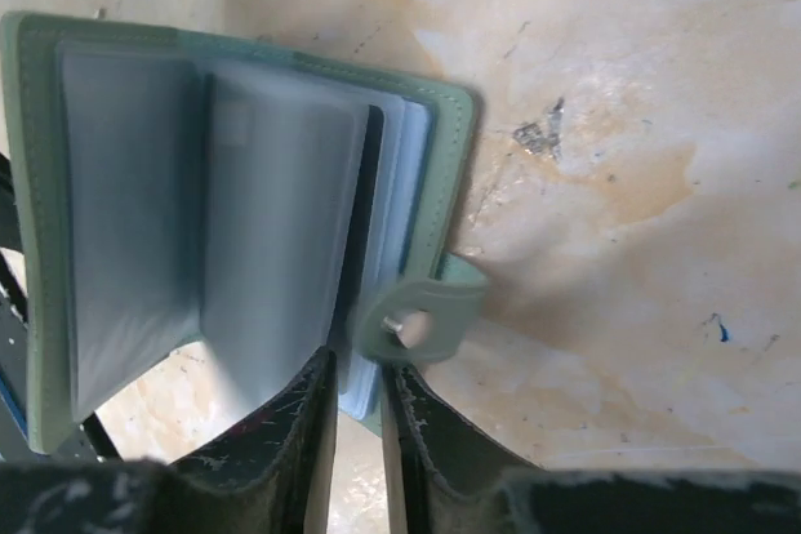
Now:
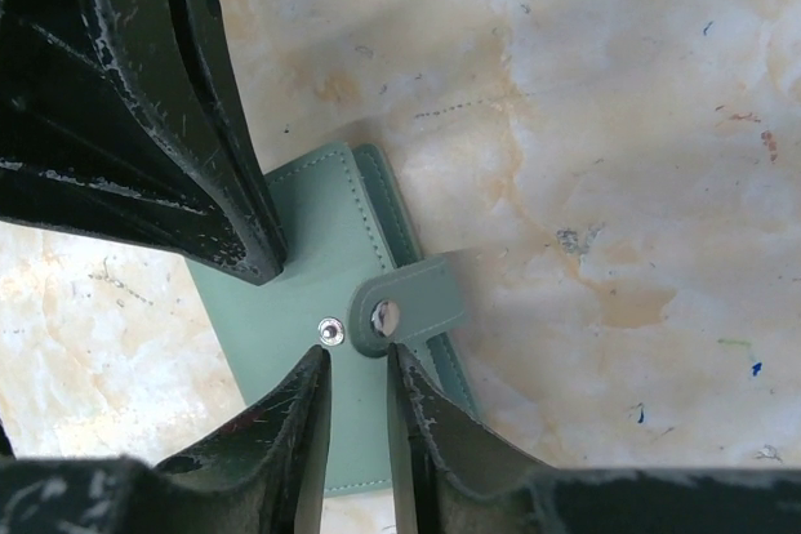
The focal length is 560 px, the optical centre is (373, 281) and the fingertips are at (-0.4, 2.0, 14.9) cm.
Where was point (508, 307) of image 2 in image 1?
[500, 247]
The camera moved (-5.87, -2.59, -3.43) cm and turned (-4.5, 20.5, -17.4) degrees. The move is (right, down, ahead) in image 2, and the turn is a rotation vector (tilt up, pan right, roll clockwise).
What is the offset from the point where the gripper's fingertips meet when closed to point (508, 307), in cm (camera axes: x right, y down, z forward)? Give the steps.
Match in image 1: (500, 247)
Lens distortion: small
Without the rotation = (500, 247) rotated by (4.5, -20.5, 17.4) degrees = (311, 213)
Parallax in x = 311 − 508 = -197 px
Pixels from centre = 311 − 373 = -62 px
Depth = (focal length × move right − pixels from centre × move ahead) ÷ parallax = (560 × (-5.87) − (-62) × (-3.43)) ÷ (-197) = (-3287.2 − 212.66) ÷ (-197) = -3499.86 ÷ (-197) = 17.8 cm
Right of the camera = (x − centre x) × depth ÷ focal length = (508 − 373) × 17.8 ÷ 560 = 4.3 cm
Down from the camera = (y − centre y) × depth ÷ focal length = (307 − 281) × 17.8 ÷ 560 = 0.8 cm
Offset = (right, down, depth) − fingertips = (4.3, 0.8, 17.8) − (-0.4, 2.0, 14.9) = (4.7, -1.2, 2.9) cm
If I closed now, would that point be between the fingertips? no
